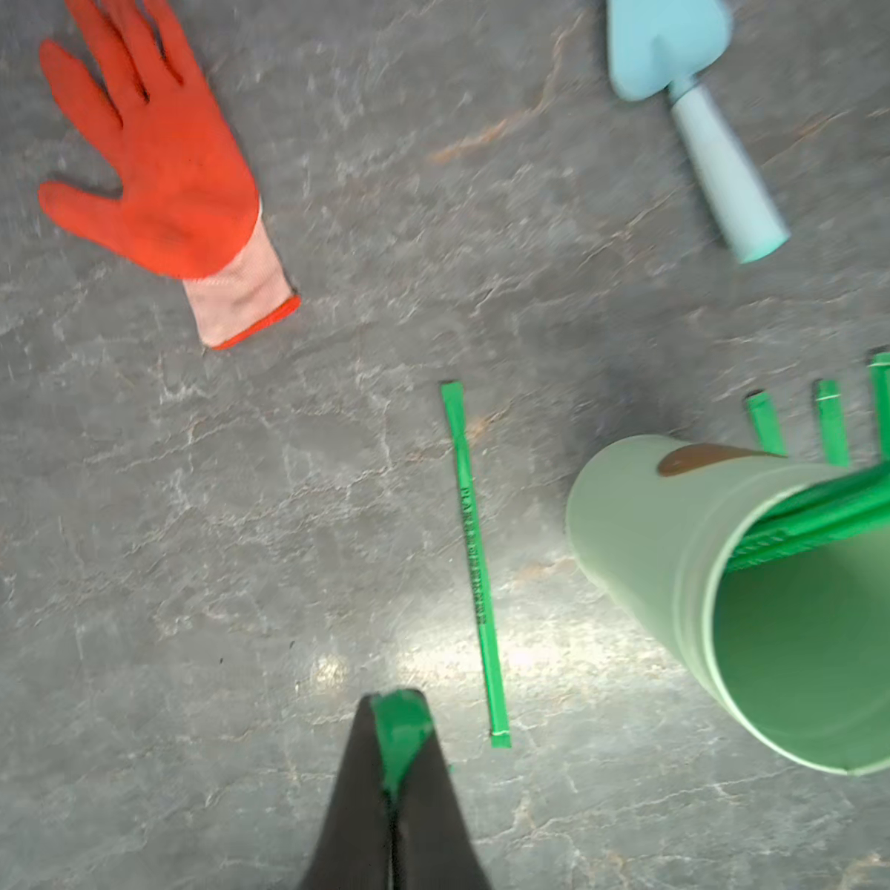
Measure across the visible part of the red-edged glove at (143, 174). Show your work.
Actual span ~ 13.2 cm
Opposite edges: (52, 219), (231, 133)
Span in pixels = sqrt((231 - 52)**2 + (219 - 133)**2) = 199 px
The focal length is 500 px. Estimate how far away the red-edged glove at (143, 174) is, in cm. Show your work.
Depth = focal length * actual span / span in pixels = 500 * 13.2 / 199 = 33.2 cm
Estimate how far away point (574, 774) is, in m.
0.355
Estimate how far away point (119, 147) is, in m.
0.325
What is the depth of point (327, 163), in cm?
33.1
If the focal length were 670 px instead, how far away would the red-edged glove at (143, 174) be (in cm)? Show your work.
Depth = focal length * actual span / span in pixels = 670 * 13.2 / 199 = 44.4 cm
